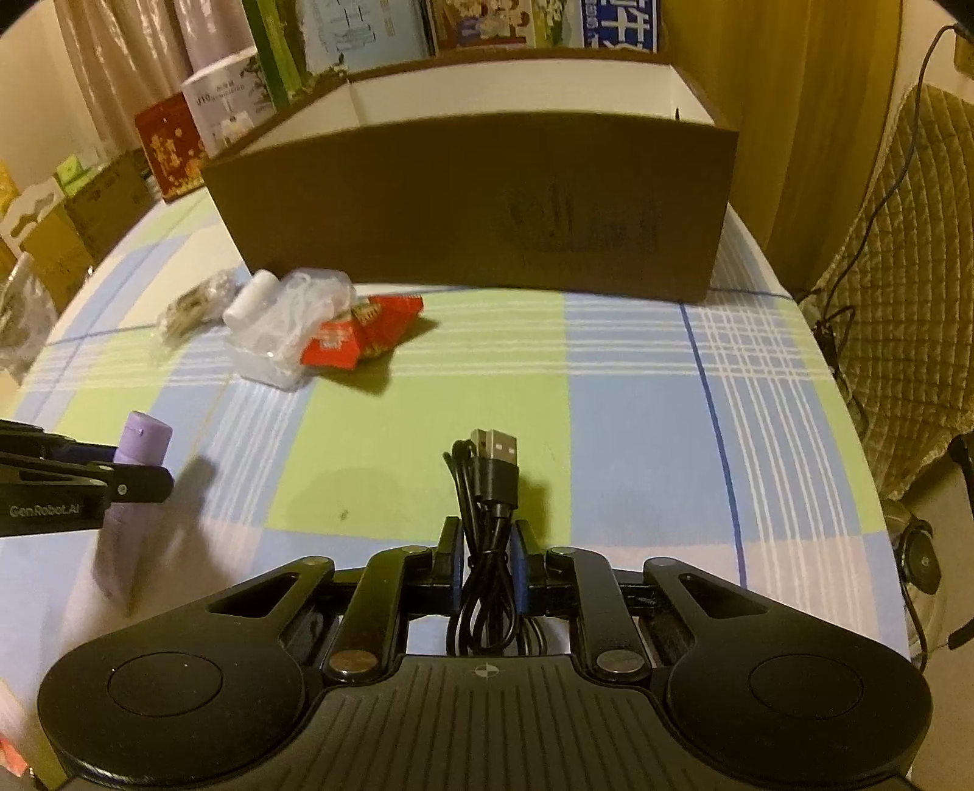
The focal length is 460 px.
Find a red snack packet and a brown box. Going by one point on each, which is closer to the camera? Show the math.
Red snack packet: at (373, 328), depth ≈ 25.6 cm
Brown box: at (529, 168), depth ≈ 21.3 cm
Comparison: 21.3 < 25.6
Closer to the camera: brown box
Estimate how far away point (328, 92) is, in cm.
35.5
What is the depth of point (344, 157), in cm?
22.4
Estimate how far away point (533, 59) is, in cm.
33.4
